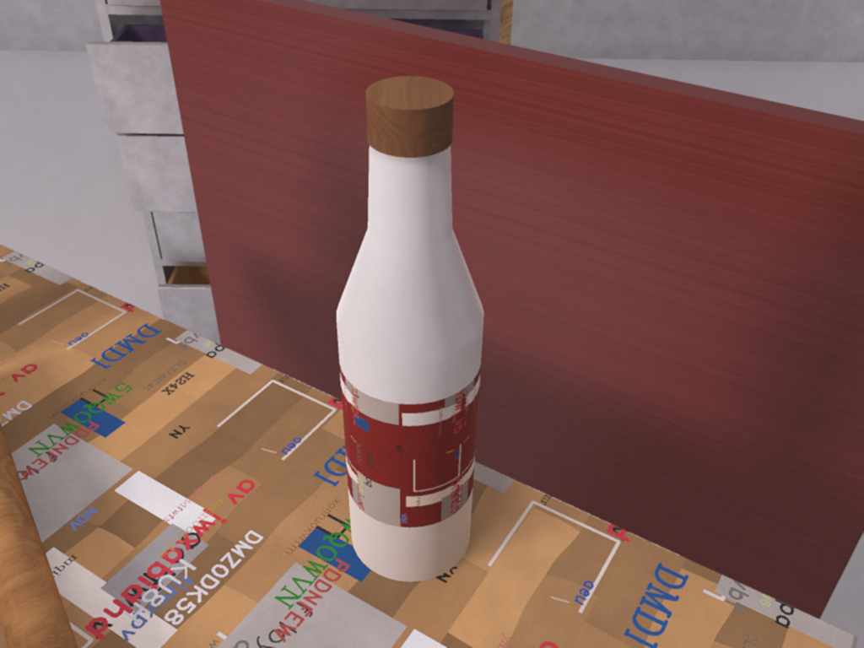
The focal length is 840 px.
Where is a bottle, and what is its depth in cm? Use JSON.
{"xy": [410, 345], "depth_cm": 31.5}
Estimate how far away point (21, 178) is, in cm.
224.3
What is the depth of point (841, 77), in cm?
292.5
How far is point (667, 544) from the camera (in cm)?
72.1
